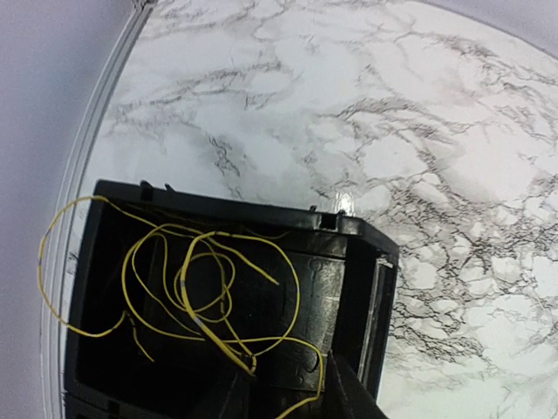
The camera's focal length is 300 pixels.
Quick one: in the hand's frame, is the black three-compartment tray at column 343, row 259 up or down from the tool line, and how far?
Down: 2.8cm.
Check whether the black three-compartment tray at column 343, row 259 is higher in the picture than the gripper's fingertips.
Yes.
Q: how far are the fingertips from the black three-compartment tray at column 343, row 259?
12.3cm.
